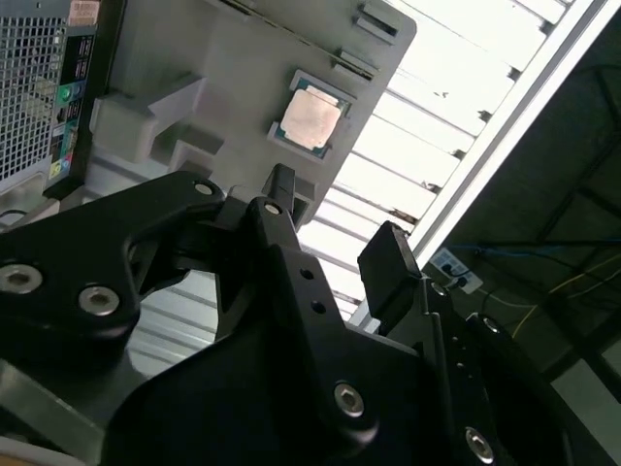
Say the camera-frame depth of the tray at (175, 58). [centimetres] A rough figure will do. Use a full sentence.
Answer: From the lens, the tray at (175, 58) is about 32 cm away.
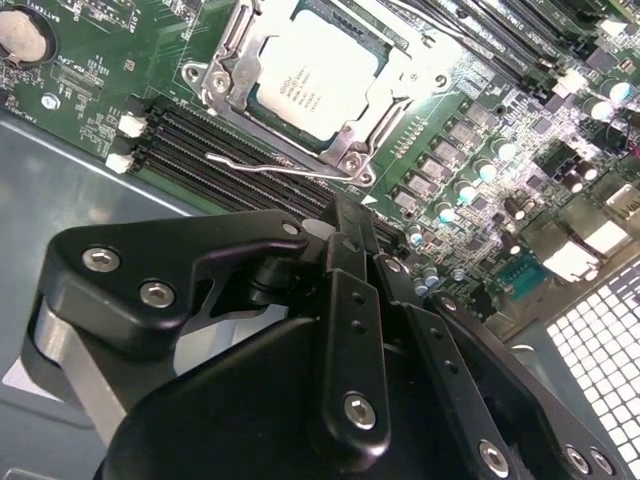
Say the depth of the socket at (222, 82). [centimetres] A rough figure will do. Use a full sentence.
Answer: From the lens, the socket at (222, 82) is about 17 cm away.
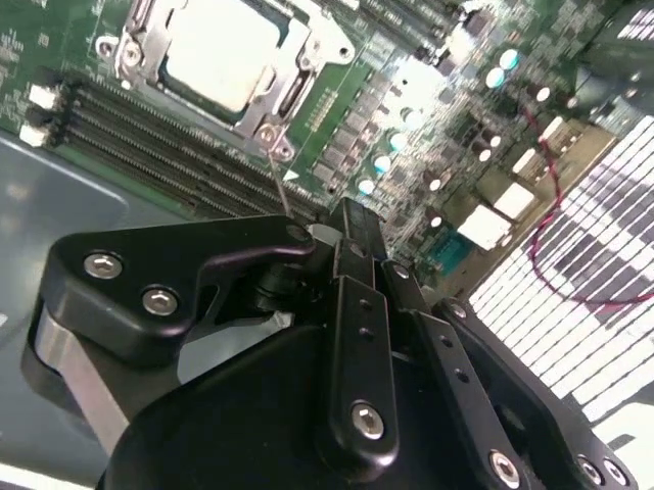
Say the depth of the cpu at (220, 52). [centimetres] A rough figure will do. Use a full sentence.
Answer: From the lens, the cpu at (220, 52) is about 18 cm away.
